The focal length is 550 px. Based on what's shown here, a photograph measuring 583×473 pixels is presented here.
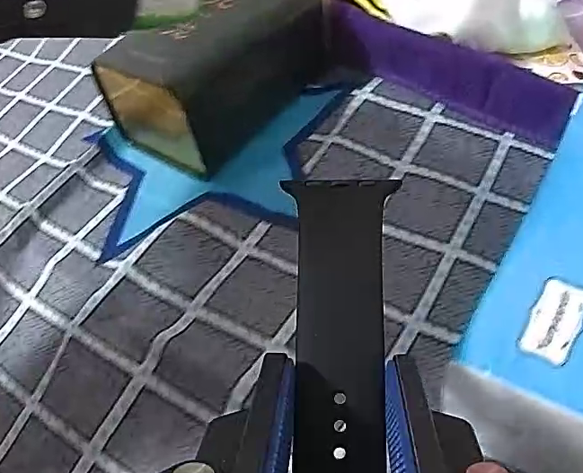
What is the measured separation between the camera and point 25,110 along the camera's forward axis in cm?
36.9

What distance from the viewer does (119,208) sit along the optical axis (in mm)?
287

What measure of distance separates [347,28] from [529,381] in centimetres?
23.9

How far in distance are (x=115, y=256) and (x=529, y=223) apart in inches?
7.47

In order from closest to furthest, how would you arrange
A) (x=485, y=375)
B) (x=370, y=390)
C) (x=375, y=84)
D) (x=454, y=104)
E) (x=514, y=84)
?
(x=370, y=390), (x=485, y=375), (x=514, y=84), (x=454, y=104), (x=375, y=84)

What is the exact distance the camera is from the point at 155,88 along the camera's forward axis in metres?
0.25

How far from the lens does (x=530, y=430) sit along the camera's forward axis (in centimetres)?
14.8

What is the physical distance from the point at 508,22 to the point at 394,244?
154mm

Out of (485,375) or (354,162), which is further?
(354,162)

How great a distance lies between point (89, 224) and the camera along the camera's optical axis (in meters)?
0.28

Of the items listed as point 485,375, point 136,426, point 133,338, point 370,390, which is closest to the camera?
point 370,390

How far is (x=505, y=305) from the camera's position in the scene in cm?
15.5

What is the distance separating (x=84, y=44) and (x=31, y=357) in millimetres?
275

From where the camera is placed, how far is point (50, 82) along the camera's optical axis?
0.38 metres

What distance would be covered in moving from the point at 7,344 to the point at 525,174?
0.884 ft

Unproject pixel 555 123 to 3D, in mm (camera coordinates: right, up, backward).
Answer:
(133, 58, -253)

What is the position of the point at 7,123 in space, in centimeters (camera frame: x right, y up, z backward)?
(-21.0, 8.2, -36.3)

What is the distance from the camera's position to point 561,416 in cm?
13.3

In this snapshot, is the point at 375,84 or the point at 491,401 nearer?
the point at 491,401

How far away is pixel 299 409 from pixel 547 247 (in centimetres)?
9.9

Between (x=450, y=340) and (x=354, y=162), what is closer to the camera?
(x=450, y=340)

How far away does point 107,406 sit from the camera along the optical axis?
214mm

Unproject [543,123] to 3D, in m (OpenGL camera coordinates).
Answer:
(0.128, 0.058, -0.258)
